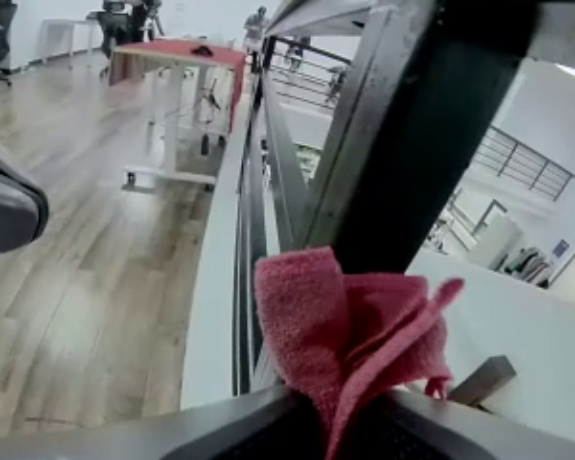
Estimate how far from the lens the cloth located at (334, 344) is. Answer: 9.1 cm.
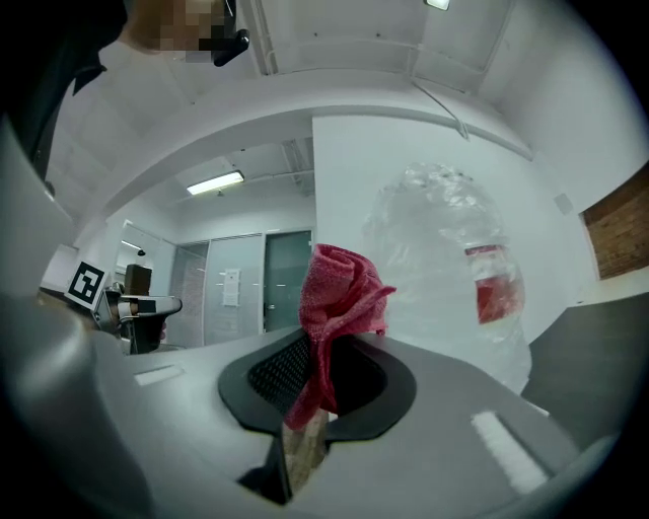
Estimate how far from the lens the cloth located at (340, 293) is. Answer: 9.6 cm.
